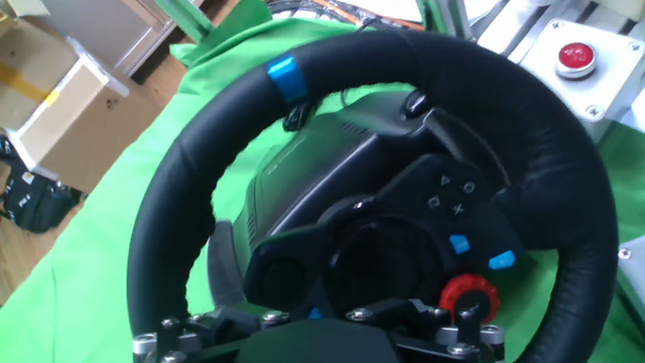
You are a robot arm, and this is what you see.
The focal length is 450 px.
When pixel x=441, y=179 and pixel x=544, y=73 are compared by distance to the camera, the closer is pixel x=441, y=179.
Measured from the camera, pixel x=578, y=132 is 245 millimeters away.
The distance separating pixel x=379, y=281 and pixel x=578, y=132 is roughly 136 millimeters.
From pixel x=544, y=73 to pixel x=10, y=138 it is 1794 millimeters.
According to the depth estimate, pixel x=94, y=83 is 1542 millimeters from the camera.
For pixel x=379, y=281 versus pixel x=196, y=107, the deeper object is pixel x=196, y=107.
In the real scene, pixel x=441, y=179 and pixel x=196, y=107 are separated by 437 millimeters, point to point.
